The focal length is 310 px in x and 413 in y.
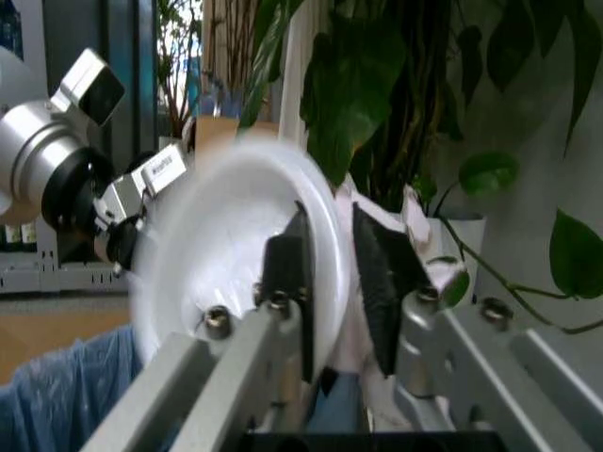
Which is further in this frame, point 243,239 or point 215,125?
point 215,125

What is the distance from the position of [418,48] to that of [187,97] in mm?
2044

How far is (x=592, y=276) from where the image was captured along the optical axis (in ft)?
1.175

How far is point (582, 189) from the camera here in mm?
662

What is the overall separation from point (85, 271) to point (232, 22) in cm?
101.3

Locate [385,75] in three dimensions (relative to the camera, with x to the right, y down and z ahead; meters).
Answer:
(0.123, -0.166, 0.435)

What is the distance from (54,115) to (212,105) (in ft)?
3.556

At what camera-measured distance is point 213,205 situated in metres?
0.160

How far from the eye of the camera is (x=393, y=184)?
0.535 meters

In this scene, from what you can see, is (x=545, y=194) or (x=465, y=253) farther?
(x=545, y=194)

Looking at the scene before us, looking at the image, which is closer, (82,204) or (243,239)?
(243,239)

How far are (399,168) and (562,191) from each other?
46.1 cm

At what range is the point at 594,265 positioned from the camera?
354 millimetres

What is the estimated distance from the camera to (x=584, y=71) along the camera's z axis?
18.83 inches

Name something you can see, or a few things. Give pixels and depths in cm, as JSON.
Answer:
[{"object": "disc", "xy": [217, 254], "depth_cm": 16.0}]

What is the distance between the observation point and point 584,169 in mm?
644

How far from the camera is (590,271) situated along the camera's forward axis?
1.173ft

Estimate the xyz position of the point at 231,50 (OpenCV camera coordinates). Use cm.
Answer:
(-32.3, -62.9, 141.0)
